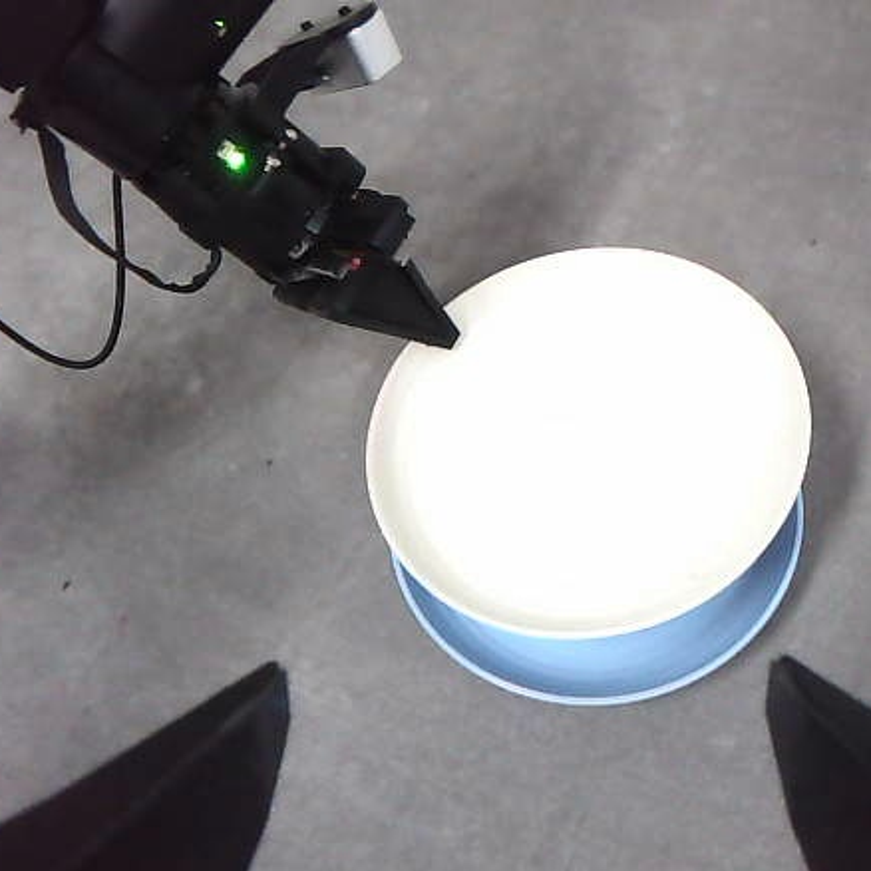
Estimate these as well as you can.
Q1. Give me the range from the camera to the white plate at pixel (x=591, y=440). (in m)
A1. 0.435

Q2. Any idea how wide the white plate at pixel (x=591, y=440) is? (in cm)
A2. 20.2

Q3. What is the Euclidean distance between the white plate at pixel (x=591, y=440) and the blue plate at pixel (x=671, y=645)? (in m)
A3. 0.104

